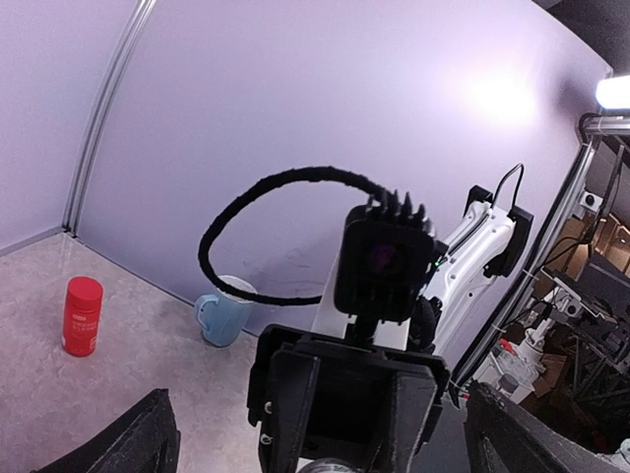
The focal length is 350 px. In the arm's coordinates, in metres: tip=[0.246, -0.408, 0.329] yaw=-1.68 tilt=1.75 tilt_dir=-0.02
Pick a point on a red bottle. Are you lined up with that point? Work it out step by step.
Red bottle: pixel (84, 300)
Going straight down, the gripper lands at: (282, 467)
Offset right in the image ≈ -0.230 m
Offset up in the image ≈ 0.259 m
Image right, in the arm's axes = (cos(yaw), sin(yaw)) = (cos(-1.68), sin(-1.68)) = (-0.109, -0.994)
Image up, in the arm's axes = (-sin(yaw), cos(yaw)) = (0.994, -0.109)
Move = offset right · image right + offset up · image up = -0.230 · (-0.109, -0.994) + 0.259 · (0.994, -0.109) = (0.283, 0.200) m
New position = tip + move = (0.246, -0.408) + (0.283, 0.200) = (0.529, -0.208) m
Length of the move = √(0.283² + 0.200²) = 0.347 m
Lined up (within 0.02 m)? 0.347 ≥ 0.02, so no
